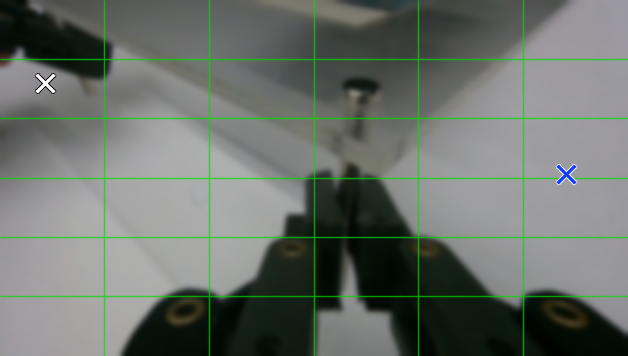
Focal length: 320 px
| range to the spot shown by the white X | 285 mm. |
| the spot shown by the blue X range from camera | 154 mm. |
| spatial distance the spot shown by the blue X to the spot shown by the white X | 393 mm. |
